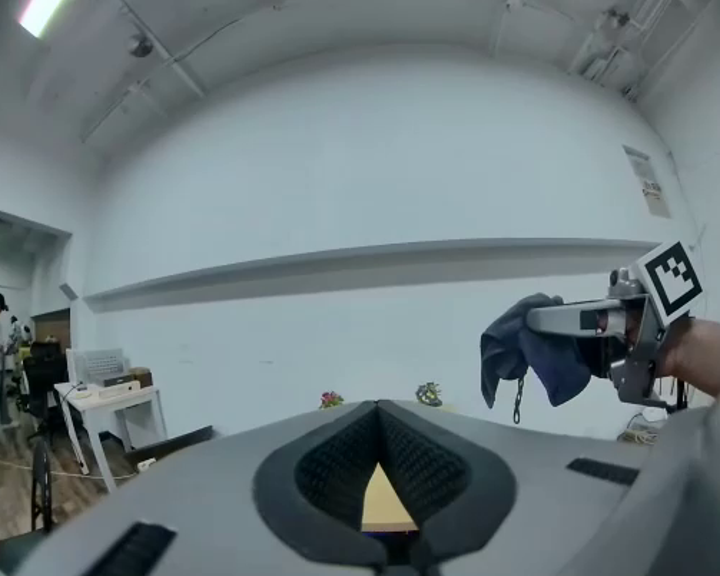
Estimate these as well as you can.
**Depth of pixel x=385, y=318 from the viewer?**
99.0 centimetres

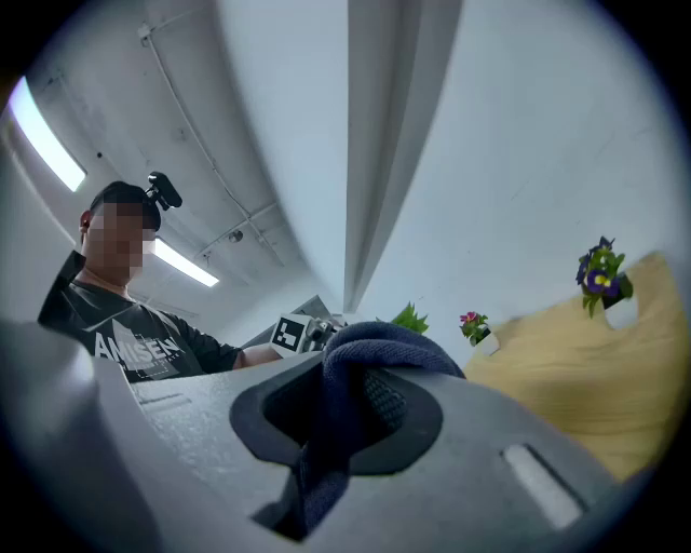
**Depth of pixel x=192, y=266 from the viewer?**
165.8 centimetres

